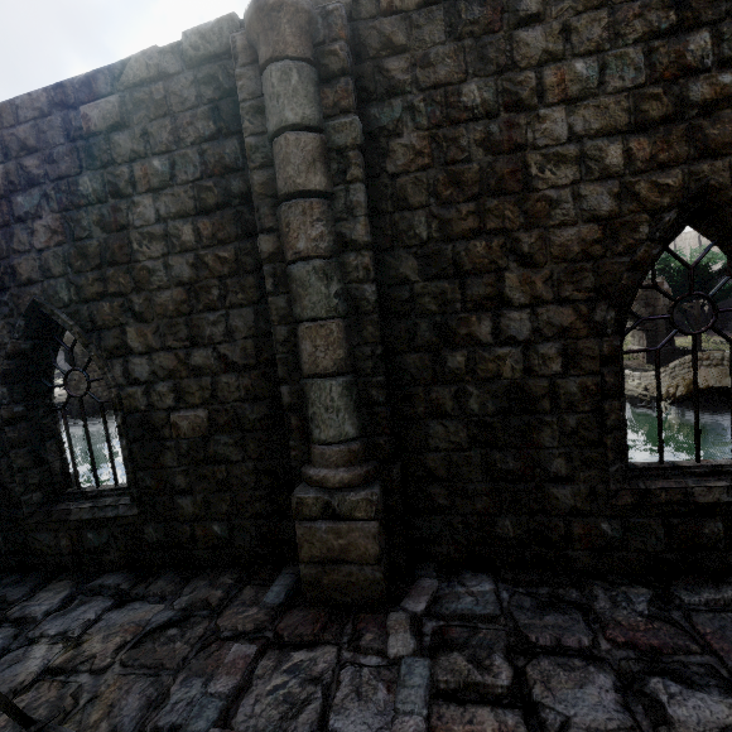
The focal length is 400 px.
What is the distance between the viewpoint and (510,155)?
438 cm

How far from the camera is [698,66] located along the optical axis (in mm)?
3952

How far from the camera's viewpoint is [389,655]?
4.02 meters

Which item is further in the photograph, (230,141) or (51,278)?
(51,278)

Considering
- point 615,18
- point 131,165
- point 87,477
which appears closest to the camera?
point 615,18

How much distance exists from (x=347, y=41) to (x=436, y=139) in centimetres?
136

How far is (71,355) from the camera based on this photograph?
239 inches

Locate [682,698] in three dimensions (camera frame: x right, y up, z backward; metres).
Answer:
(2.52, -2.65, -3.40)

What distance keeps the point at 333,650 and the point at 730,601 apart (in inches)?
159

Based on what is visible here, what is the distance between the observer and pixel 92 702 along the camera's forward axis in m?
3.96

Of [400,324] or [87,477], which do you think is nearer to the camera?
[400,324]

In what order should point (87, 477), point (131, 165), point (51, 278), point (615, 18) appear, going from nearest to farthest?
1. point (615, 18)
2. point (131, 165)
3. point (51, 278)
4. point (87, 477)

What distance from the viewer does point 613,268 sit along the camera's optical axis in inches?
172

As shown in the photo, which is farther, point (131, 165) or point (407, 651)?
point (131, 165)

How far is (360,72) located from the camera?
445 cm

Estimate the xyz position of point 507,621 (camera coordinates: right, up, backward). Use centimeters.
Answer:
(146, -263, -432)

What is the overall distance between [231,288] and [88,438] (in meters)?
3.57

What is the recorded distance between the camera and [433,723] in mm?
3377

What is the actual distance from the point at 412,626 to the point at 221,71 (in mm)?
6623

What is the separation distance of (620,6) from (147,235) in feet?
19.3

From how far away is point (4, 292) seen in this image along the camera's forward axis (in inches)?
224

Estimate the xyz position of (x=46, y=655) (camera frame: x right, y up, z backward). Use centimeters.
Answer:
(-366, -330, -464)

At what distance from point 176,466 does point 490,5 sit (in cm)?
677
